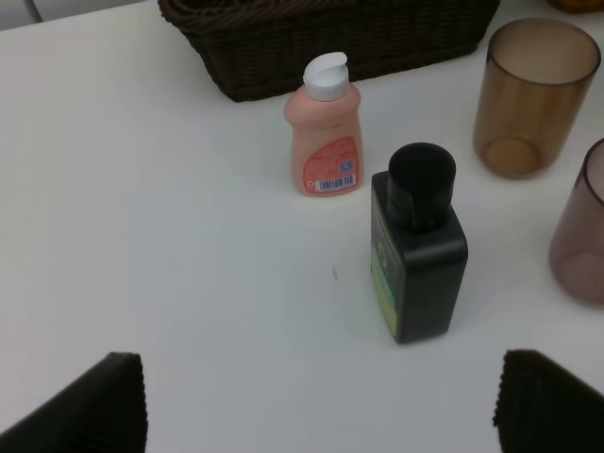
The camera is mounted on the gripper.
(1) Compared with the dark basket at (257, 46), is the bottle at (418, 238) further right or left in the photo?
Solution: right
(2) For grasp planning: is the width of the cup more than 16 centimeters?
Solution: no
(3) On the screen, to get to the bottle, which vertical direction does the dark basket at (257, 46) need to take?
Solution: down
